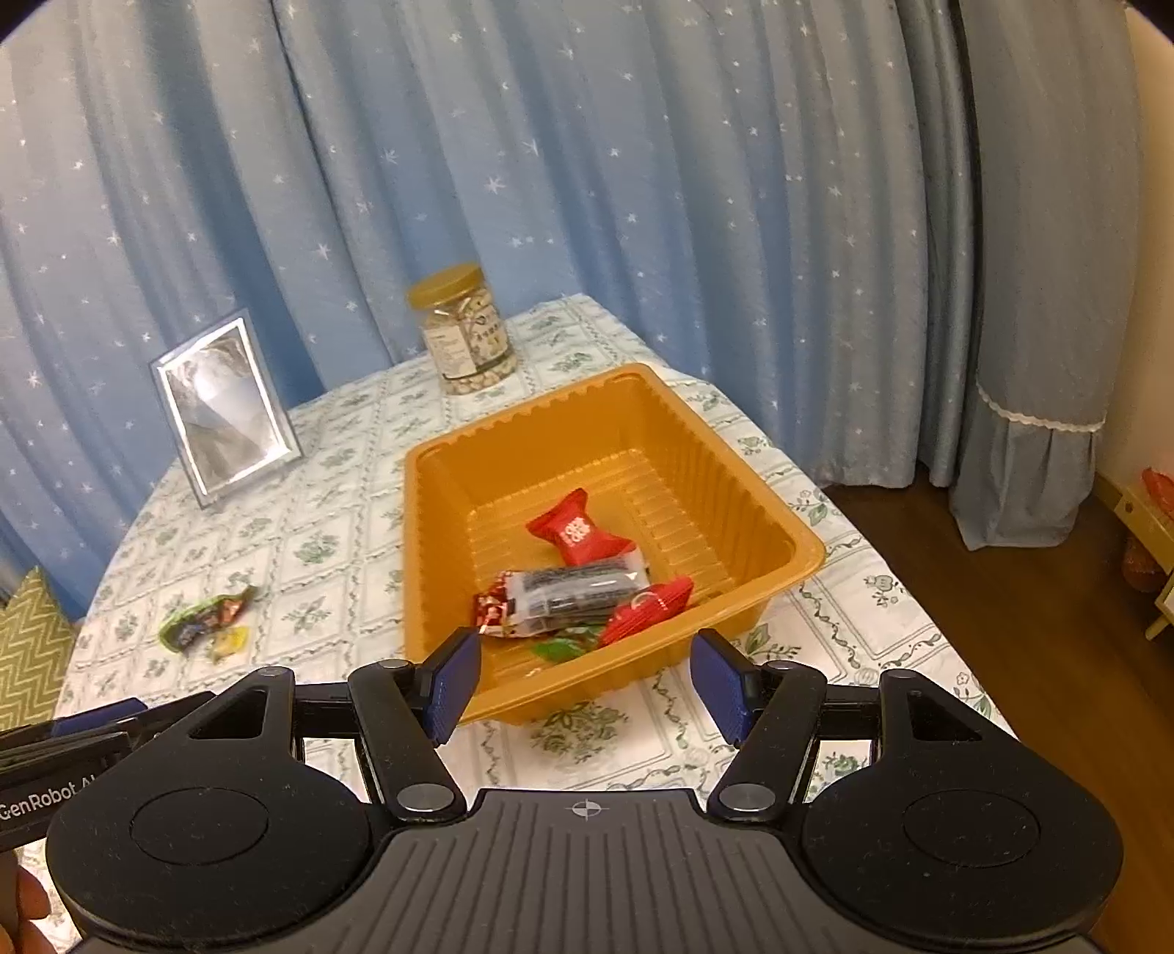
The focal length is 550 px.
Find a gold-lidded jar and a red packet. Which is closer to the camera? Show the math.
Gold-lidded jar: pixel (467, 339), depth: about 61.2 cm
Red packet: pixel (662, 601), depth: about 26.9 cm
Compare the depths: 26.9 < 61.2
Closer to the camera: red packet
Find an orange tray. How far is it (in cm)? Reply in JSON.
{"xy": [666, 485], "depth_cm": 41.9}
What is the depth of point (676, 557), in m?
0.363
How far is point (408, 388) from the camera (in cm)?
72.6
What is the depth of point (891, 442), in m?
1.269
